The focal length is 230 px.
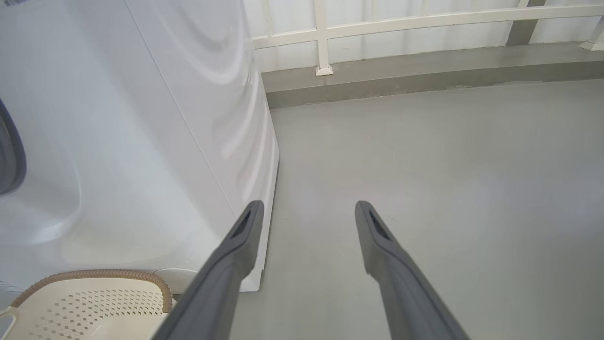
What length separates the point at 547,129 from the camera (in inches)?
25.08

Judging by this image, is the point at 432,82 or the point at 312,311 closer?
the point at 312,311

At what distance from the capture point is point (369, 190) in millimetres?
588

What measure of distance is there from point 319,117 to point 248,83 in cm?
44.8

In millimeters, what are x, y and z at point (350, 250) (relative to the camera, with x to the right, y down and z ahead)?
(103, 168, 475)

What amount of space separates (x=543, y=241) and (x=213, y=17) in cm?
69.0

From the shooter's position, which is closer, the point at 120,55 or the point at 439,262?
the point at 120,55

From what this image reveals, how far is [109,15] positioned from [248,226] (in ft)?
0.59

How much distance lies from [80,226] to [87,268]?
14.5cm

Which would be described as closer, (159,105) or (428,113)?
(159,105)

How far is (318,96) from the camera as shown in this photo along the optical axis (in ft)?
3.08

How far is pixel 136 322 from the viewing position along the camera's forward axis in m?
0.42

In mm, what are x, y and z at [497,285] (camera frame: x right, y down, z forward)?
(340, 202, 384)

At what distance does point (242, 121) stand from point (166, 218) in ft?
0.66

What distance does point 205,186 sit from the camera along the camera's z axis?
0.26 metres

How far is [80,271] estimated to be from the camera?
357 millimetres

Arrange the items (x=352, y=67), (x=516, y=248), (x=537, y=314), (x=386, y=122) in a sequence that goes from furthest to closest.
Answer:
(x=352, y=67), (x=386, y=122), (x=516, y=248), (x=537, y=314)

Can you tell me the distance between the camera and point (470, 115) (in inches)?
29.40

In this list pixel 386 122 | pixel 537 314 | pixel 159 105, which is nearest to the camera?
pixel 159 105

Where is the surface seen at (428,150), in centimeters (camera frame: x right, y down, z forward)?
(36.6, -5.0, 65.8)

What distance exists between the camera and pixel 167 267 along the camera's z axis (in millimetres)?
352

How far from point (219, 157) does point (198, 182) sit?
0.196ft

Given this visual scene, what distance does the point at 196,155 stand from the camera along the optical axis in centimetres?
24.9
